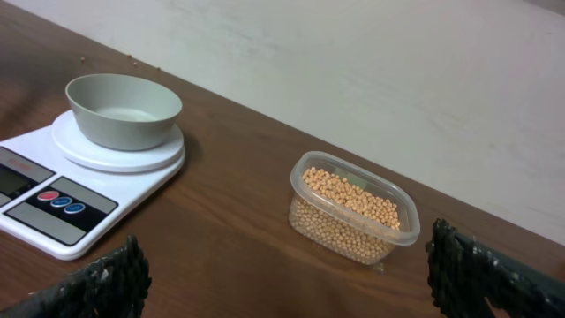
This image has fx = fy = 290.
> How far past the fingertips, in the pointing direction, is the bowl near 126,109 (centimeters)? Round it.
About 30 centimeters
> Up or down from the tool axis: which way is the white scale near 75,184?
Down
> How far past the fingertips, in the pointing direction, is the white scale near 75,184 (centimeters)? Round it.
About 17 centimeters
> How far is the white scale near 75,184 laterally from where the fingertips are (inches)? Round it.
Left by 8 inches
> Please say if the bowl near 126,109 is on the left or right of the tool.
Left
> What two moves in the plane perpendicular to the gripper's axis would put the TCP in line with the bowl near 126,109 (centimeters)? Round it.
Left by 20 centimeters, down by 3 centimeters
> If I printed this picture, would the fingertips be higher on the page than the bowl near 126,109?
No
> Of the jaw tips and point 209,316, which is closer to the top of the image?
The jaw tips
